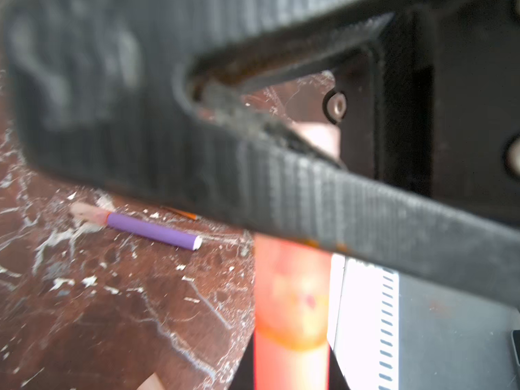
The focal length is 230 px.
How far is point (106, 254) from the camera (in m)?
0.24
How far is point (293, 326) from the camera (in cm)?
6.0
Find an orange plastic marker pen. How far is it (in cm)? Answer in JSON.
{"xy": [294, 368], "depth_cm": 6.1}
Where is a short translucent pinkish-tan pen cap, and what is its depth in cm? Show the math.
Pixel: (81, 211)
Edge pixels: (70, 207), (107, 219)
Size in pixels = sqrt((107 - 70)^2 + (219 - 207)^2) = 39 px
True size ≈ 4.0 cm
Distance = focal length * true size / size in pixels = 230 * 4.0 / 39 = 23.6 cm
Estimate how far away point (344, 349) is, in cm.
27.0
